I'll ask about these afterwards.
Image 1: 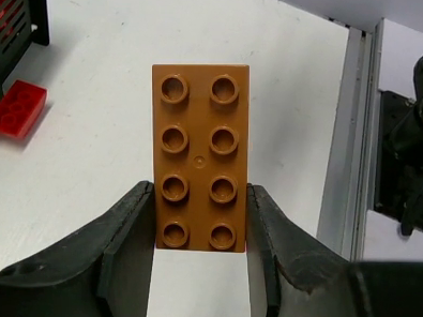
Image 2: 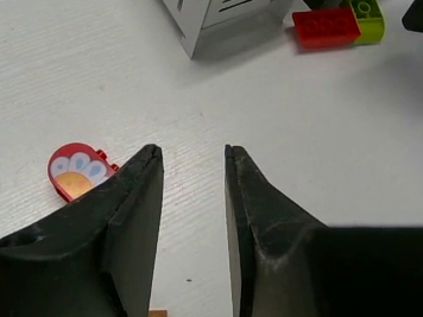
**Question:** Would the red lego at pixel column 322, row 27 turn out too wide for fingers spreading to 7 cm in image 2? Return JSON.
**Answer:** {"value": false}

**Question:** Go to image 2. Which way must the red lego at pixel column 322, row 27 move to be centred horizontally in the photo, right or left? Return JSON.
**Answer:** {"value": "left"}

